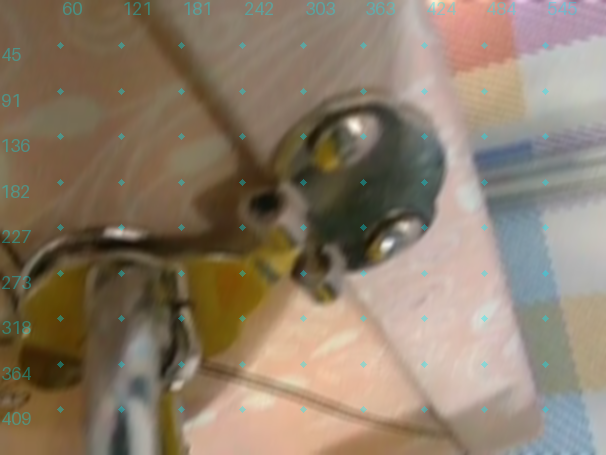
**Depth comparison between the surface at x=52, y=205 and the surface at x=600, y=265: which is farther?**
Probably the surface at x=600, y=265.

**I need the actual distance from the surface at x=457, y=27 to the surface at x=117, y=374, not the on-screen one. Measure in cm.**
Estimated: 61.4cm.

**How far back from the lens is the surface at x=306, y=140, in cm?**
Estimated at 7.2cm.

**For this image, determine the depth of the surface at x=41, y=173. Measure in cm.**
Close to 7.0cm.

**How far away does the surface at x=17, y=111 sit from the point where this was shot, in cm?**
Its depth is about 6.4cm.

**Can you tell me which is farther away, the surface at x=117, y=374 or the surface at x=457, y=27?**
It's the surface at x=457, y=27.

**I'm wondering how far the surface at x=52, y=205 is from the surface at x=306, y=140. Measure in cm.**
That's roughly 2.4cm.

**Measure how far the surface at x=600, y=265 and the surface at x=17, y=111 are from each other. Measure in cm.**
They're about 77.4cm apart.

